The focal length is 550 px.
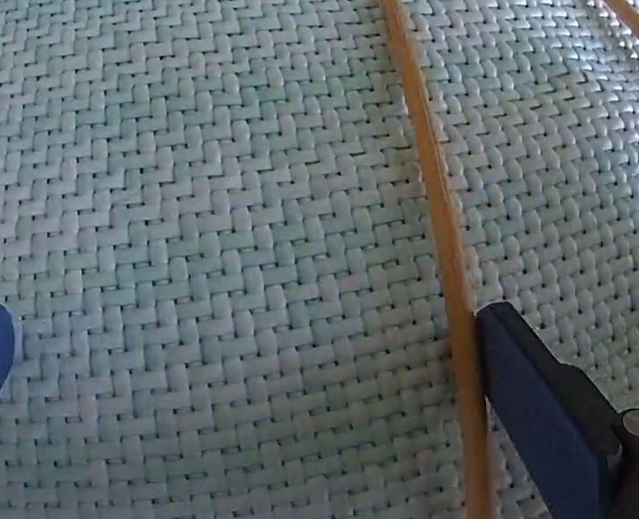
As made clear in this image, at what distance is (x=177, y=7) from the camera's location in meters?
0.140

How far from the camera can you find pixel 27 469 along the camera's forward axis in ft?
0.323

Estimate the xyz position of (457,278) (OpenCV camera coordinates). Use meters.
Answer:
(0.032, 0.005, 0.124)

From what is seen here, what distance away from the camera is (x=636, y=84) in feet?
0.503

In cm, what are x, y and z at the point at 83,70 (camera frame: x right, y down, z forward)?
(-6.3, -5.0, 13.0)

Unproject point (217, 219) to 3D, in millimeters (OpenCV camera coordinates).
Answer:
(-23, -9, 122)

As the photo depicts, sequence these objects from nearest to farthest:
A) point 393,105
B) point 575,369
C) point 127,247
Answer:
point 575,369 < point 127,247 < point 393,105

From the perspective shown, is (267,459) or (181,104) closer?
(267,459)

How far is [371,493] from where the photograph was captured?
0.353ft

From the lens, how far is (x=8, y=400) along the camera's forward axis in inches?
4.03

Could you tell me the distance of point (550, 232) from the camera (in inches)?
5.17

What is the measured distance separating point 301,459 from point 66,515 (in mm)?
50

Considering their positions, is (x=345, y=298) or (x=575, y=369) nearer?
(x=575, y=369)

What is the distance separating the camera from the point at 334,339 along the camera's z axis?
117 mm

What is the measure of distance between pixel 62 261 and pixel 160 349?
3.0cm

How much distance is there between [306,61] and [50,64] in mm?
71

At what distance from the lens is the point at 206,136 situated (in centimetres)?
12.9

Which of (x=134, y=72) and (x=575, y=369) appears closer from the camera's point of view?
(x=575, y=369)

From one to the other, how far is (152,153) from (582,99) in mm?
124

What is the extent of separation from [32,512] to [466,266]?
0.111 m

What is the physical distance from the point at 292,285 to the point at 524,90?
8.8 cm

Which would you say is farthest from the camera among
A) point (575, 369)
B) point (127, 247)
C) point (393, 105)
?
point (393, 105)

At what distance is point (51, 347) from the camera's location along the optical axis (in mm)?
108
